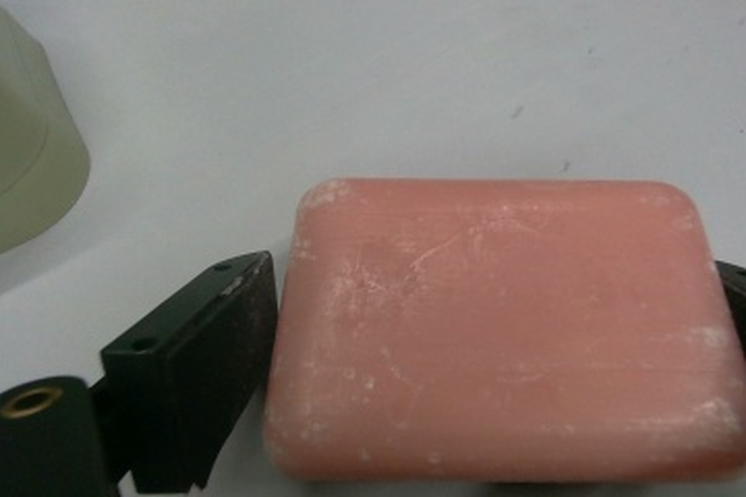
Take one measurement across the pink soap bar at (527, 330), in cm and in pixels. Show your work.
Physical size ≈ 7.0 cm
Edge pixels: (279, 328), (737, 333)
Apparent size = √((737 - 279)² + (333 - 328)²) = 458 px
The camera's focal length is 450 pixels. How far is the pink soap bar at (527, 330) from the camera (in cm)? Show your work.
Depth = focal length × physical size / apparent size = 450 × 7.0 / 458 = 6.9 cm
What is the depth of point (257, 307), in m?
0.082
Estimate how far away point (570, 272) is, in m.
0.070
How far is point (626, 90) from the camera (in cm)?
13.3
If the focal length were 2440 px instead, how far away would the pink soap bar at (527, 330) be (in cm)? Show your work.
Depth = focal length × physical size / apparent size = 2440 × 7.0 / 458 = 37.3 cm
